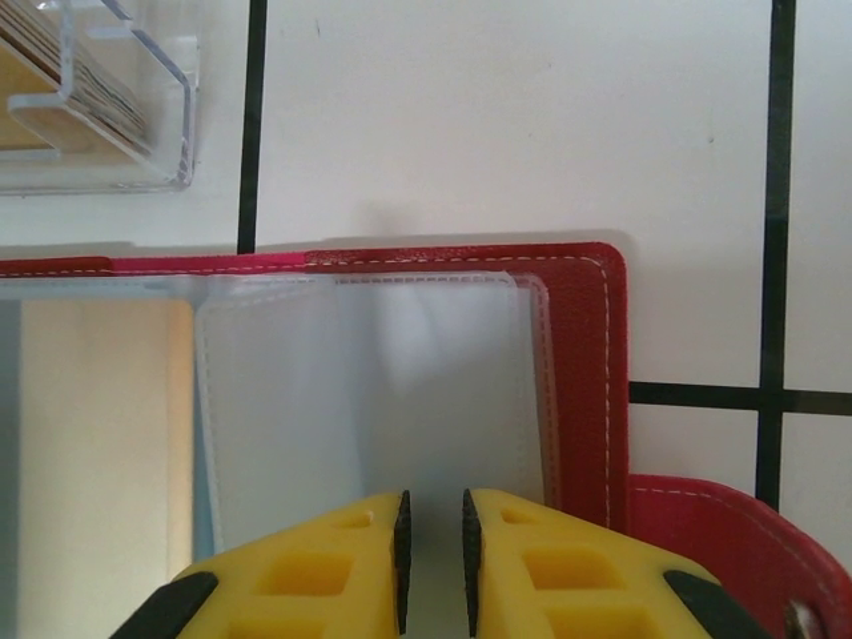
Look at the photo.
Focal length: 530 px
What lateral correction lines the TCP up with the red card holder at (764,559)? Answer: 5.4 cm right
